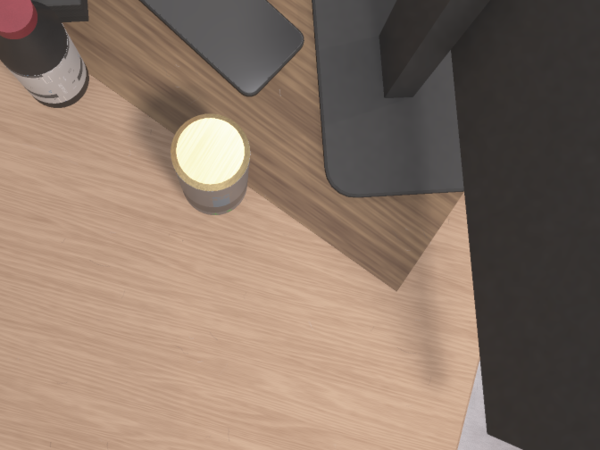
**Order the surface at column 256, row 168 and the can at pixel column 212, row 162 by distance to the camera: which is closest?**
the can at pixel column 212, row 162

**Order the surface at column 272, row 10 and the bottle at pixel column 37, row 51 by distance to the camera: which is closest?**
the bottle at pixel column 37, row 51

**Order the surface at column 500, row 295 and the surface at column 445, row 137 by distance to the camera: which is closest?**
the surface at column 500, row 295

